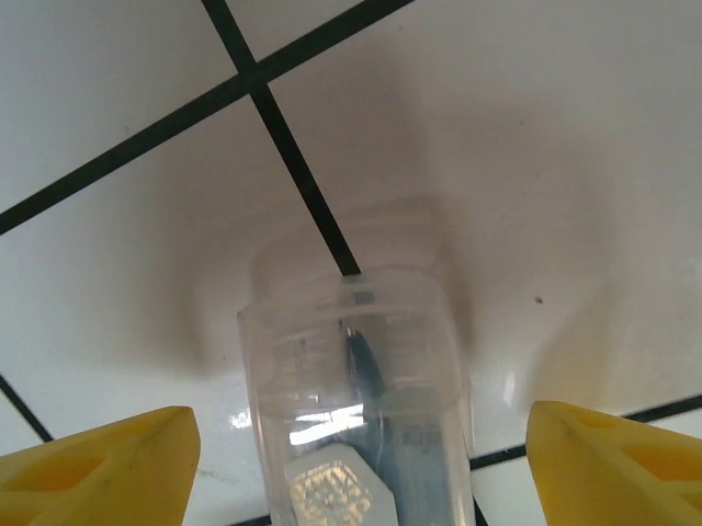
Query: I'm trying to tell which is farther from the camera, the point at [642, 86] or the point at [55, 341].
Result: Looks like the point at [55, 341].
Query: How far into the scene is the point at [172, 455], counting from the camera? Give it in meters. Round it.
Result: Maybe 0.08 m.
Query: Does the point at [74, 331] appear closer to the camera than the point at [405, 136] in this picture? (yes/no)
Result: no
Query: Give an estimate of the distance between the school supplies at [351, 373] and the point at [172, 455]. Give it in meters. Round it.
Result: approx 0.04 m
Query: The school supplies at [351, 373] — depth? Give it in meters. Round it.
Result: Approximately 0.09 m.
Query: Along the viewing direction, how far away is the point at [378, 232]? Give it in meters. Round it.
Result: Estimated at 0.09 m.
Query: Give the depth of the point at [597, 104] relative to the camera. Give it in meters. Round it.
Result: 0.08 m or so.
